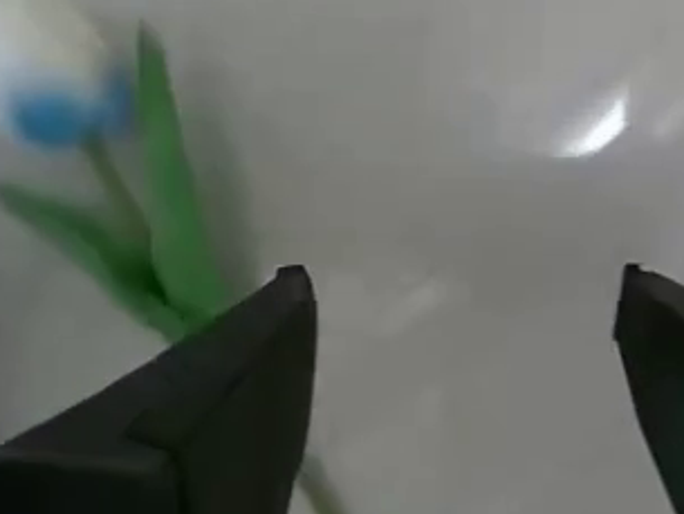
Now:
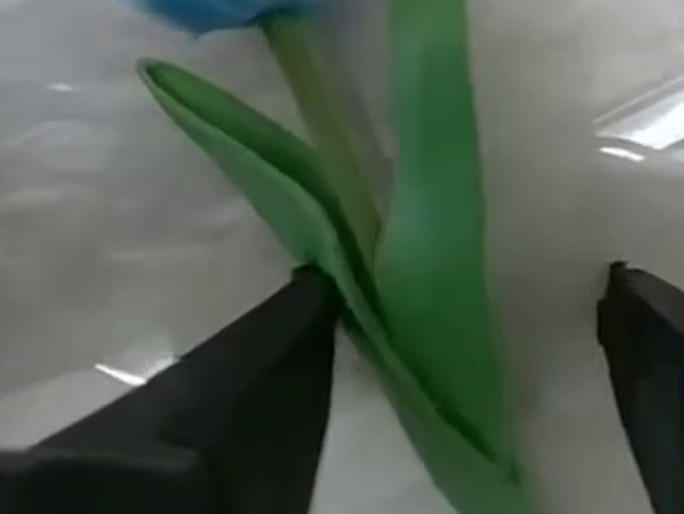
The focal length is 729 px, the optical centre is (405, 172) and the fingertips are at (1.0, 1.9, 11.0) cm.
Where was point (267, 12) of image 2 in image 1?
[88, 139]
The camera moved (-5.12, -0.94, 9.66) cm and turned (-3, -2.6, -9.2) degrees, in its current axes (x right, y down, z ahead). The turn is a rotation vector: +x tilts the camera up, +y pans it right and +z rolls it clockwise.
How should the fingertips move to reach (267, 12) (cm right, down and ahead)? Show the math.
Match in image 1: (88, 139)
Lens distortion: small
With the camera's turn undone = (88, 139) rotated by (3, 2.6, 9.2) degrees = (137, 55)
Disparity in x = 137 − 267 = -130 px
Pixels from centre = 137 − 405 = -268 px
Depth = (focal length × move right − pixels from centre × move ahead) ÷ disparity = (729 × (-5.12) − (-268) × 9.66) ÷ (-130) = (-3732.48 − (-2588.88)) ÷ (-130) = -1143.6 ÷ (-130) = 8.8 cm
Right of the camera = (x − centre x) × depth ÷ focal length = (267 − 405) × 8.8 ÷ 729 = -1.7 cm
Down from the camera = (y − centre y) × depth ÷ focal length = (12 − 172) × 8.8 ÷ 729 = -1.9 cm
From the fingertips = (right, down, depth) − fingertips = (-1.7, -1.9, 8.8) − (1.0, 1.9, 11.0) = (-2.7, -3.8, -2.2) cm
Would the fingertips close on that exact spot? no
